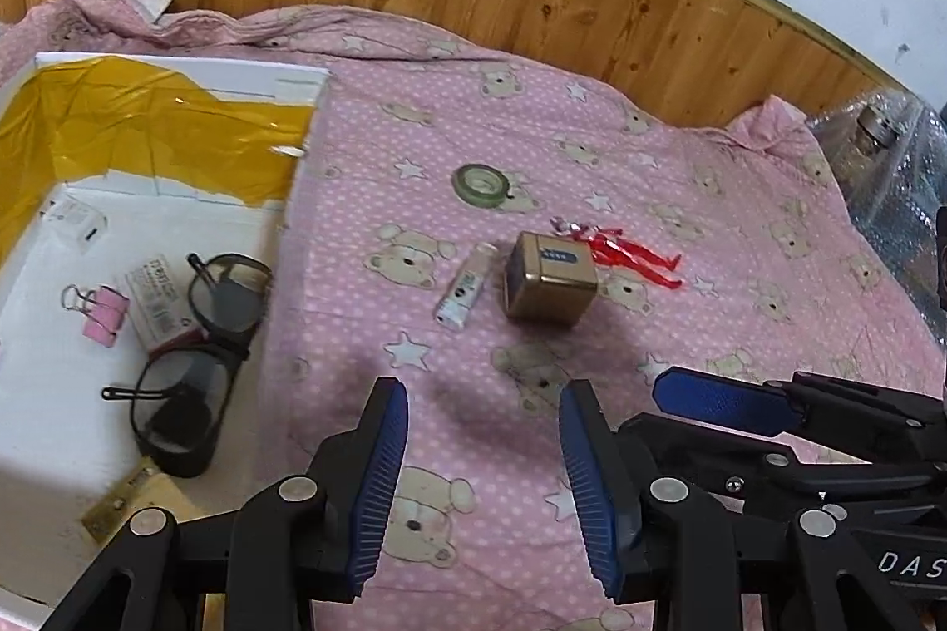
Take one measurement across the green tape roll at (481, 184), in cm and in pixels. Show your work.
Real size ≈ 5.0 cm
Edges: (451, 180), (508, 191)
Size in pixels = √((508 − 451)² + (191 − 180)²) = 58 px
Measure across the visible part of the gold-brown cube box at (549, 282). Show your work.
Real size ≈ 6.2 cm
Edges: (545, 325), (555, 236)
Size in pixels = √((555 − 545)² + (325 − 236)²) = 90 px
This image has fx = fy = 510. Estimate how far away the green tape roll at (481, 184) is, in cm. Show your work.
Distance = focal length × real size / size in pixels = 510 × 5.0 / 58 = 44.0 cm
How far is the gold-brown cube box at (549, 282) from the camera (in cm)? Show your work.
Distance = focal length × real size / size in pixels = 510 × 6.2 / 90 = 35.1 cm
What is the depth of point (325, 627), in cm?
18.8
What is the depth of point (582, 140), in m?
0.556
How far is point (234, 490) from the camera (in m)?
0.222
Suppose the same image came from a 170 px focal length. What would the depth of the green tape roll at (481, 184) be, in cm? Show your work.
Distance = focal length × real size / size in pixels = 170 × 5.0 / 58 = 14.7 cm
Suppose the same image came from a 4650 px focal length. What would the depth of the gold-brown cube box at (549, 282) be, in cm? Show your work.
Distance = focal length × real size / size in pixels = 4650 × 6.2 / 90 = 320.3 cm
